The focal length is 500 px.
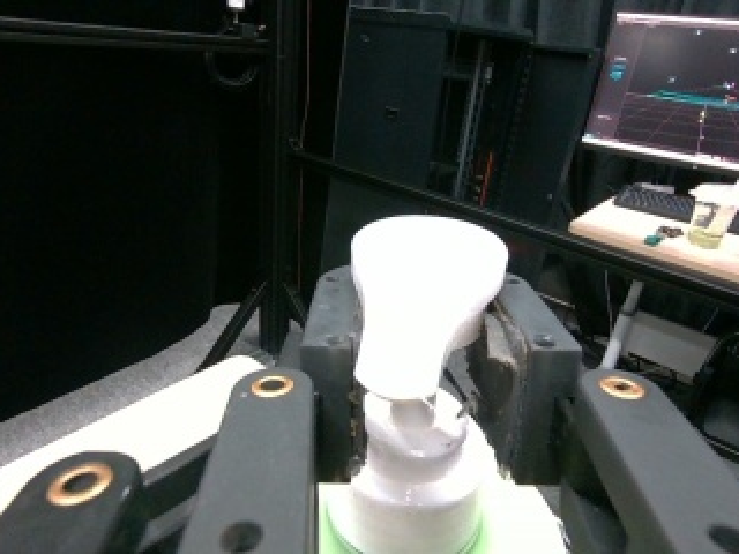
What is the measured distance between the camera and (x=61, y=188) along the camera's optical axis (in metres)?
1.17

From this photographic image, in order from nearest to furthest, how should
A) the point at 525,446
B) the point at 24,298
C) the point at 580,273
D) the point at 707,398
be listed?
the point at 525,446 < the point at 707,398 < the point at 24,298 < the point at 580,273

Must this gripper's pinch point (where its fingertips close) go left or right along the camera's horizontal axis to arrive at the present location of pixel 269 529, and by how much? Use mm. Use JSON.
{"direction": "left", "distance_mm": 20}

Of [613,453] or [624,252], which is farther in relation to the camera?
[624,252]

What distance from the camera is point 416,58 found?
4.694 ft

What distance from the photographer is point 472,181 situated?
2.03 metres

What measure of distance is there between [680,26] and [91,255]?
161.0 centimetres

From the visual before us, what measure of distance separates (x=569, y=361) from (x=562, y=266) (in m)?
2.16

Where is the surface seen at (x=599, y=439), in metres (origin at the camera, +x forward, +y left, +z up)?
(0.064, -0.029, -0.021)

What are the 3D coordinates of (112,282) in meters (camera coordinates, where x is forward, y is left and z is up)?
(1.375, 0.704, -0.016)

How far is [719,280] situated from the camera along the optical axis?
93.6cm

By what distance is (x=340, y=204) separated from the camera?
172.2cm

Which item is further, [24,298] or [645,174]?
[645,174]

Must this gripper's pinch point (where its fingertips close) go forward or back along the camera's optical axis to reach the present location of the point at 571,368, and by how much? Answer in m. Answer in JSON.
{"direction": "back", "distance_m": 0.035}

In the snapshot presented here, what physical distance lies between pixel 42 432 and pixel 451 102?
5.711 feet

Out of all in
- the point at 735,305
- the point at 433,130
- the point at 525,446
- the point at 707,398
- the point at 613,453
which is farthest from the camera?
the point at 433,130

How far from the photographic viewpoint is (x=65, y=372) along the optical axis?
1362mm

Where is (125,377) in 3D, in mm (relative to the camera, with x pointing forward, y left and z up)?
(1561, 756, -312)

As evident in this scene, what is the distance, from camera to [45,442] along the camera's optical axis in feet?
4.27

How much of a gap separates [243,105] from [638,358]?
167.5 cm

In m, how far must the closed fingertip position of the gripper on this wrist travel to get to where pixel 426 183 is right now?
1.48

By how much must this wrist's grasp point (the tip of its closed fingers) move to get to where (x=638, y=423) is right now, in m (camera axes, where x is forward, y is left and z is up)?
(-0.049, -0.024, -0.012)

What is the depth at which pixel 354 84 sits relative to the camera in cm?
155.4

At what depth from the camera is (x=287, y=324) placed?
178.2 centimetres

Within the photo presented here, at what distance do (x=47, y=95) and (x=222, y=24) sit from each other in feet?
1.55

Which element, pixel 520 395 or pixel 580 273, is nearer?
pixel 520 395

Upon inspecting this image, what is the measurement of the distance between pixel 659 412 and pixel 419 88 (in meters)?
1.51
